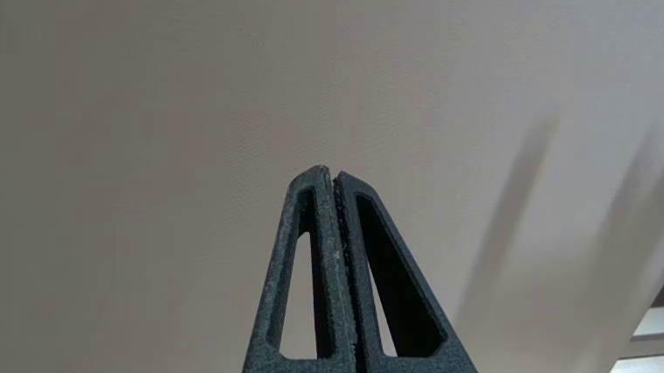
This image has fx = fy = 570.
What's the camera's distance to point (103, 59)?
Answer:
The camera is 392mm from point (103, 59).
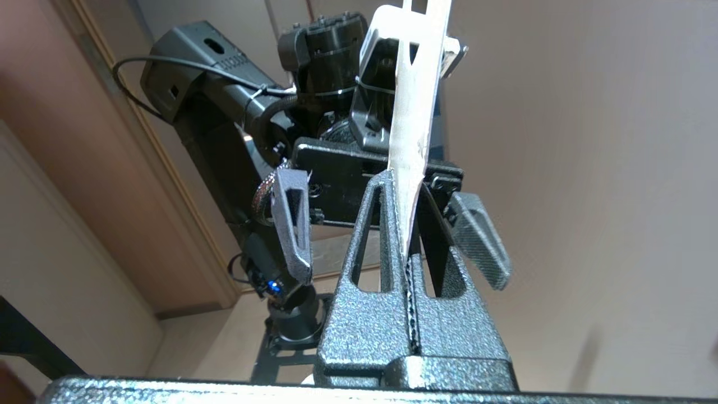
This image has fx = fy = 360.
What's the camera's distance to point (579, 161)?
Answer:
The camera is 488mm from point (579, 161).
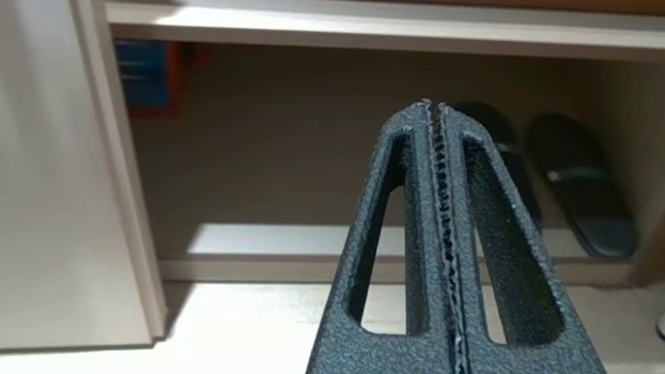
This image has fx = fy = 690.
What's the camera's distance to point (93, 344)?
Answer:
The camera is 882mm from point (93, 344).
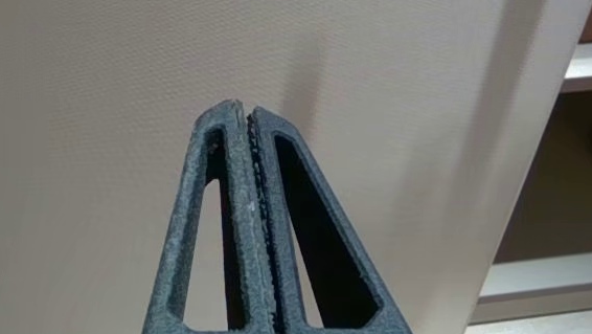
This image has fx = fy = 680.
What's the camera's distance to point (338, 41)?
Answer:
The camera is 513mm from point (338, 41).
